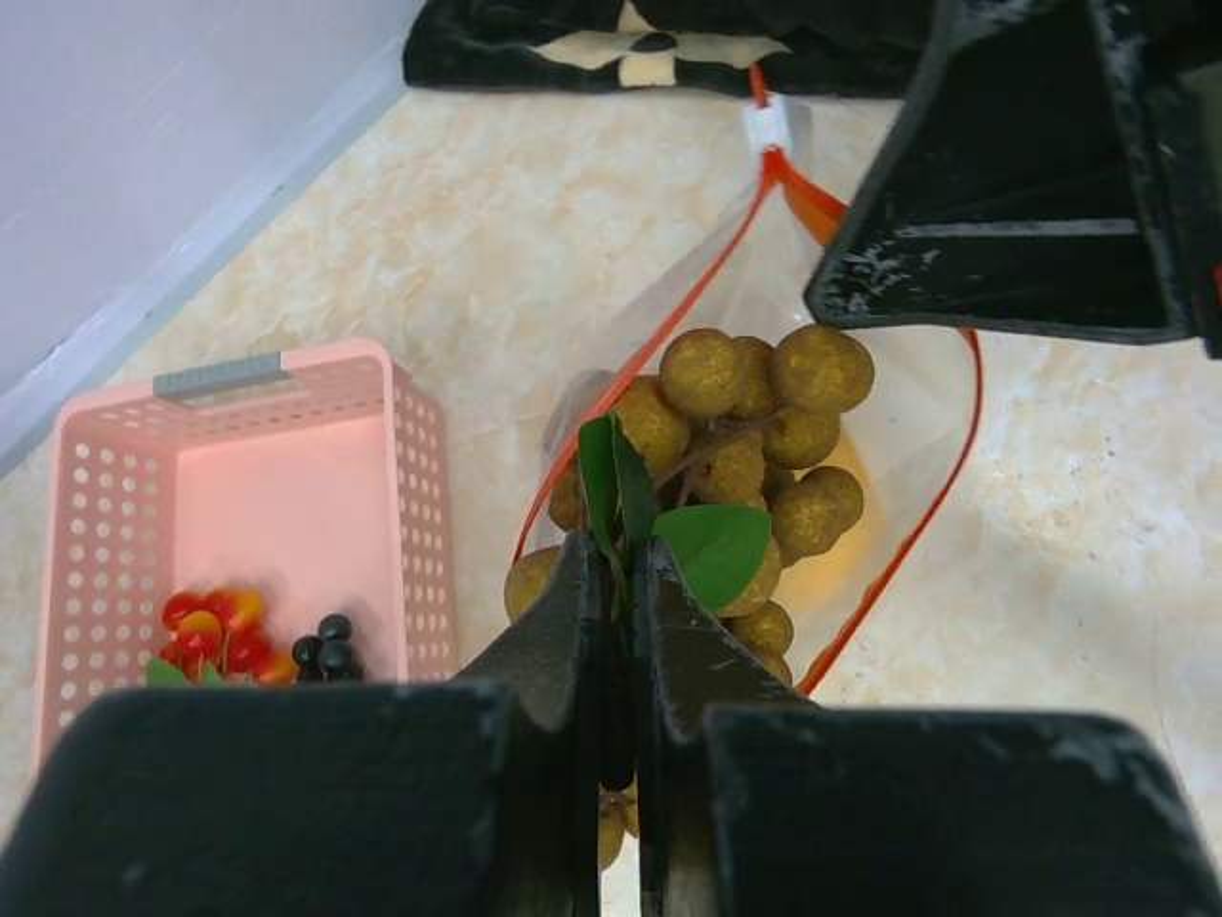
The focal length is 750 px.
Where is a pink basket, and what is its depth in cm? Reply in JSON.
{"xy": [277, 472], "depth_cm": 47.5}
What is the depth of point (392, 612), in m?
0.439
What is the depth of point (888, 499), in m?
0.399
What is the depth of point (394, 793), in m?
0.031
